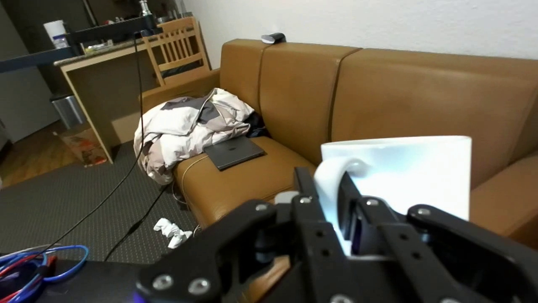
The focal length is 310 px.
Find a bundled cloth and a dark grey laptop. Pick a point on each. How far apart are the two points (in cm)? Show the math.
Bundled cloth: pixel (189, 122), depth ~ 161.7 cm
Dark grey laptop: pixel (234, 150), depth ~ 147.3 cm
Difference across the image ~ 29.0 cm
Depth difference = 161.7 - 147.3 = 14.4 cm
Total distance = sqrt(difference across the image**2 + depth difference**2) = sqrt(29.0**2 + 14.4**2) = 32.4 cm
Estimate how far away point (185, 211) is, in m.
2.006
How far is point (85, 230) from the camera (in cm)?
207.0
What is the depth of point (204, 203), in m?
1.256
